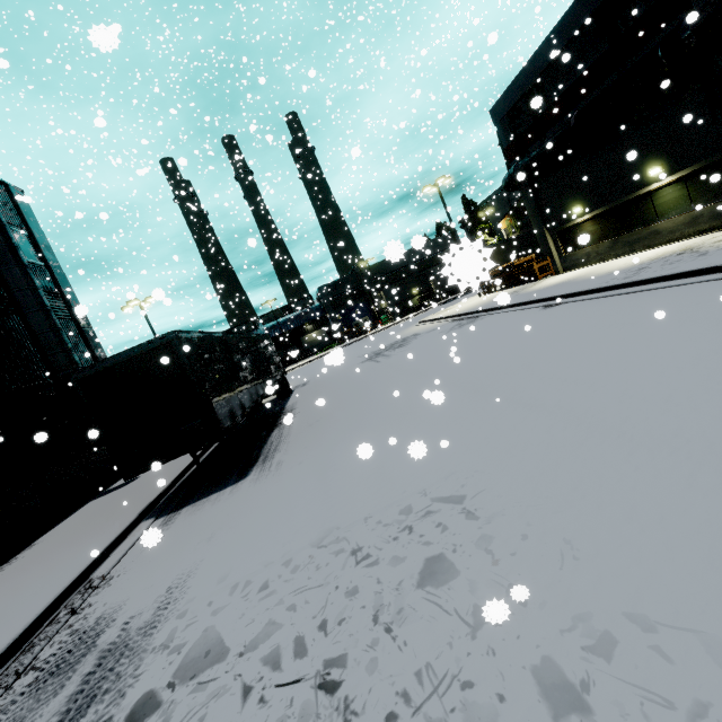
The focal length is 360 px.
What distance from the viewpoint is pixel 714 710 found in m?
1.81

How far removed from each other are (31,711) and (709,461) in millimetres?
7416

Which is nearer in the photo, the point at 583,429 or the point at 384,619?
the point at 384,619

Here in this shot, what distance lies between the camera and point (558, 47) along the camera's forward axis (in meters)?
16.6

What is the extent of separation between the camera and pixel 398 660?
8.97 feet

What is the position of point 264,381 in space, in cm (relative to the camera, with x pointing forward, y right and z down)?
(1611, -430, 93)

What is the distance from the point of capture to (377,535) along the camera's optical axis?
4.37m

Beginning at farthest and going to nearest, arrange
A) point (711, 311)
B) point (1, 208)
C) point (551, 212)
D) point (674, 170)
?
point (551, 212), point (1, 208), point (674, 170), point (711, 311)

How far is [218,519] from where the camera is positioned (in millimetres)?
7133

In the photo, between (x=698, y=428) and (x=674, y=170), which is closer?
(x=698, y=428)

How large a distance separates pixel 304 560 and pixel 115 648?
2.50m

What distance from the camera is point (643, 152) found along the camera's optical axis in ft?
50.5

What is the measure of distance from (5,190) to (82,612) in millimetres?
20953

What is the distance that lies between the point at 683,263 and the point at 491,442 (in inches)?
389

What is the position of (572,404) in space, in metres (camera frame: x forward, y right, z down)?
(5.54, 3.24, 0.67)

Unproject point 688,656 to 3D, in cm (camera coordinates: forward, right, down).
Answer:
(205, 186, 167)

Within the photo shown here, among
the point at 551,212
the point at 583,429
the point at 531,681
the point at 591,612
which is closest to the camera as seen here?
the point at 531,681

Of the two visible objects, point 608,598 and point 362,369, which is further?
point 362,369

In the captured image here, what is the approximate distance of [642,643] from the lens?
219 cm

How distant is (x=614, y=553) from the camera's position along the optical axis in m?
2.85

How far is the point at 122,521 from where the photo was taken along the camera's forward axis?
352 inches

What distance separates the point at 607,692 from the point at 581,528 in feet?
4.45

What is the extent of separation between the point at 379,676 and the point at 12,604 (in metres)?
7.88
